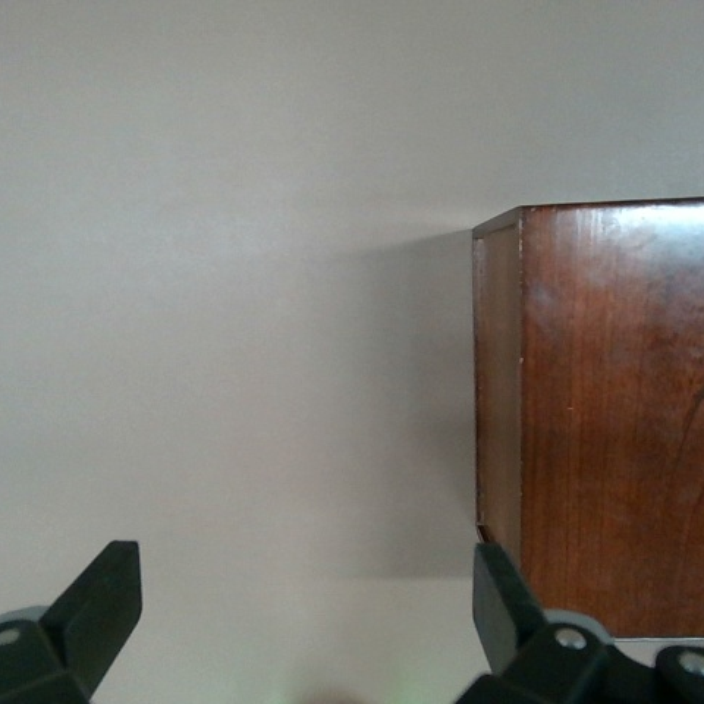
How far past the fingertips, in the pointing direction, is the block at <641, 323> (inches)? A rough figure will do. 10 in
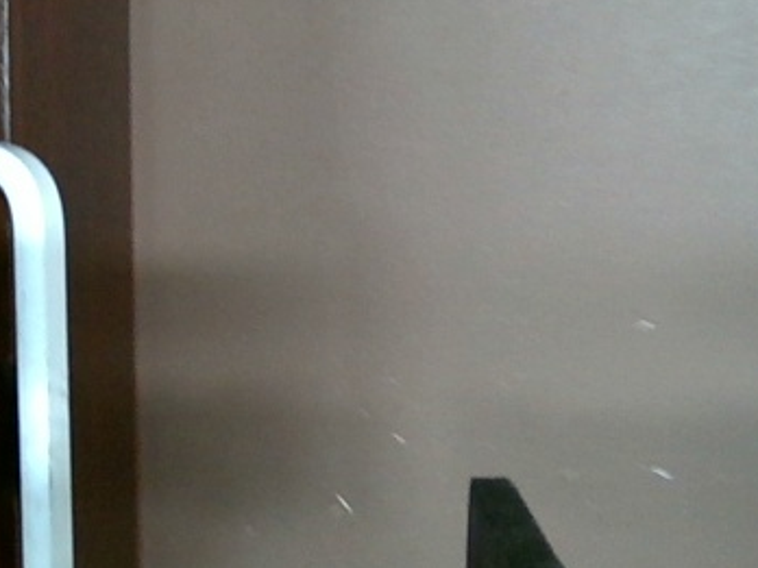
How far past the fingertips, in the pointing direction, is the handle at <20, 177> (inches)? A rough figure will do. 1 in
